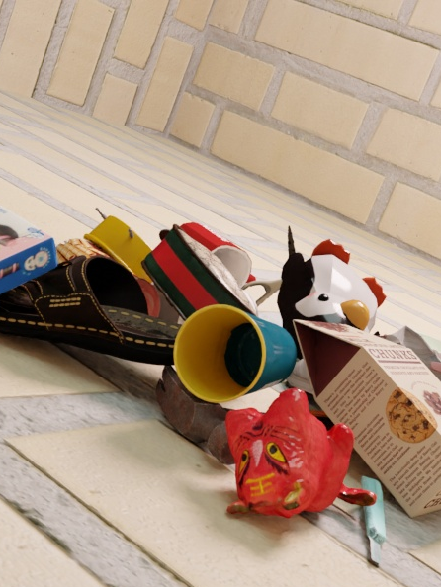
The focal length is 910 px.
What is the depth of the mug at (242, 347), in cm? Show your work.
Endpoints: (172, 353), (298, 353)
Real size: about 10.7 cm
Apparent size = 298 - 172 = 126 px
Distance = focal length * real size / apparent size = 910 * 10.7 / 126 = 77.3 cm
